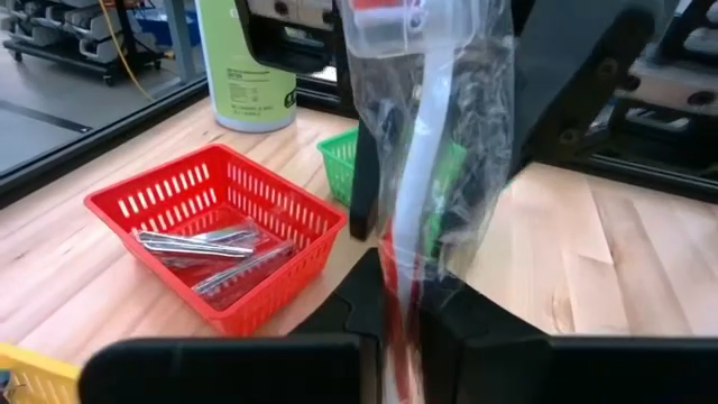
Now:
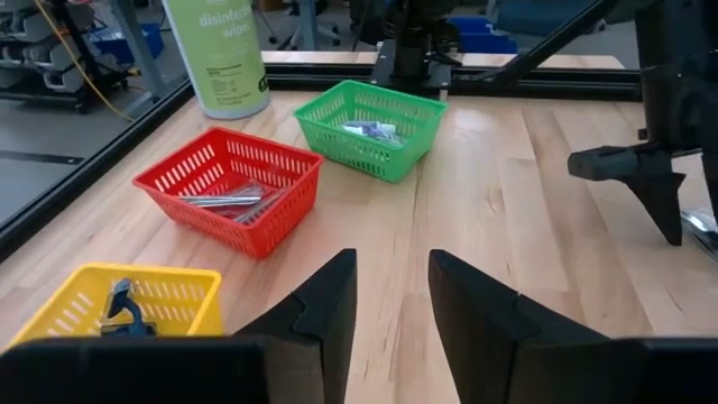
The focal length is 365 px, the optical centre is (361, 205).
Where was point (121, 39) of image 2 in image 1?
[164, 22]
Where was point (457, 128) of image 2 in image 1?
[512, 201]
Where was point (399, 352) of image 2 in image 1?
out of view
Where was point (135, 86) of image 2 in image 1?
[167, 69]
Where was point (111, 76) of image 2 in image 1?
[146, 55]
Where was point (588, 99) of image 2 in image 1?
[673, 192]
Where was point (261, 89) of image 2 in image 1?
[287, 104]
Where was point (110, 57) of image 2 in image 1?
[150, 37]
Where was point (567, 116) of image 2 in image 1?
[649, 211]
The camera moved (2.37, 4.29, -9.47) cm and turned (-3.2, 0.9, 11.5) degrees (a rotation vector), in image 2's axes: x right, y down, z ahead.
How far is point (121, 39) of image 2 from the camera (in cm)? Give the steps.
Match in image 1: (164, 22)
Lens distortion: small
Corrected for the turn = (164, 22) rotated by (3.2, -0.9, -11.5) degrees = (115, 40)
Parallax in x = 115 − 121 = -6 px, too small to triangulate
Depth by eye ≈ 267.3 cm
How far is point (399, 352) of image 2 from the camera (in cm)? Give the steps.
Match in image 1: out of view, so can't triangulate
Depth by eye ≈ 26.4 cm
